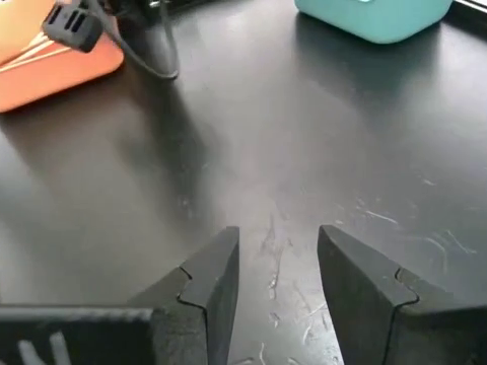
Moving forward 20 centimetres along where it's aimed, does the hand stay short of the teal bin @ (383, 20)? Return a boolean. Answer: true
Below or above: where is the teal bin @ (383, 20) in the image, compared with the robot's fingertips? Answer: above
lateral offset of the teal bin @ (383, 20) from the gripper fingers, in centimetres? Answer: right by 14.0 centimetres
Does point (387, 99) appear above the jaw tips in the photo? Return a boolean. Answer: true
